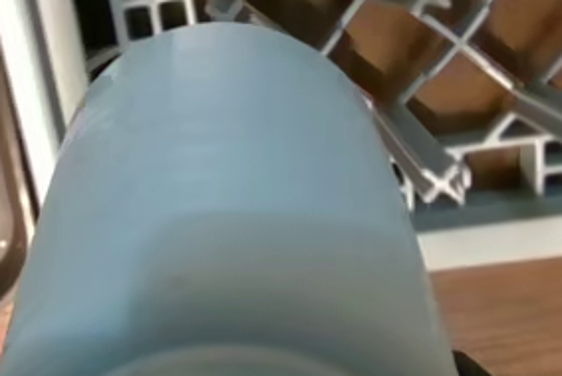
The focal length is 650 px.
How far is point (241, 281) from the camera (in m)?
0.067
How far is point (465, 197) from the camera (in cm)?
26.5
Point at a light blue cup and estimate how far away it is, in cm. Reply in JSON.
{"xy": [223, 219], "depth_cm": 7.4}
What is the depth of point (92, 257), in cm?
7.5
